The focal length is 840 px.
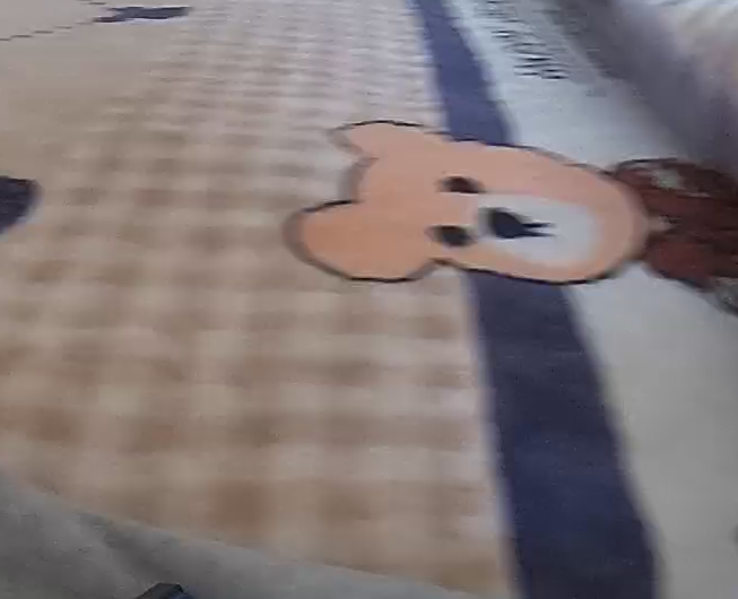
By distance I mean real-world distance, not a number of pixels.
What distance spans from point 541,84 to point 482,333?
0.879ft

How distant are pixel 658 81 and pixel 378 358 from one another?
27.9cm

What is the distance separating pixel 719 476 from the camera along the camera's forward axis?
19.2cm

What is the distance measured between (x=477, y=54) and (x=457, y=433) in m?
0.35

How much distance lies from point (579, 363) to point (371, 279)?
68mm

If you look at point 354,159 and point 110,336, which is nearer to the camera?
point 110,336

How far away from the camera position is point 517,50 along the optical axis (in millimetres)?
512

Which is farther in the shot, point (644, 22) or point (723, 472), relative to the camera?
point (644, 22)

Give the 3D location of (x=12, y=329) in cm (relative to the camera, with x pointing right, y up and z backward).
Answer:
(-9.9, -0.6, -21.8)

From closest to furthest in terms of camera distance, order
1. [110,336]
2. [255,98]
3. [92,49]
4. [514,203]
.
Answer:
[110,336] → [514,203] → [255,98] → [92,49]

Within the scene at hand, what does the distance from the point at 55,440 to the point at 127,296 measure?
0.196ft

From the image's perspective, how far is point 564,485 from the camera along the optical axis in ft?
0.61

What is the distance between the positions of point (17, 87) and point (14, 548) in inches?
11.70

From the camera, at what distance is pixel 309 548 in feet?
0.55

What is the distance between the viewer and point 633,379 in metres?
0.22

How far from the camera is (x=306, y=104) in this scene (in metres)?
0.37

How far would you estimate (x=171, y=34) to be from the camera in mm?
464

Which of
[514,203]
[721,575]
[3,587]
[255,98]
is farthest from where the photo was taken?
[255,98]

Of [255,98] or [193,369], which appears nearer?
[193,369]

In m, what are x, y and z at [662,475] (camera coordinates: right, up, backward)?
(0.070, -0.042, -0.191)

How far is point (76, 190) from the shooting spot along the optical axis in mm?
283

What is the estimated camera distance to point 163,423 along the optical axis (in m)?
0.19

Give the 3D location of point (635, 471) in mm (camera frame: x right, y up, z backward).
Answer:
(64, -41, -191)
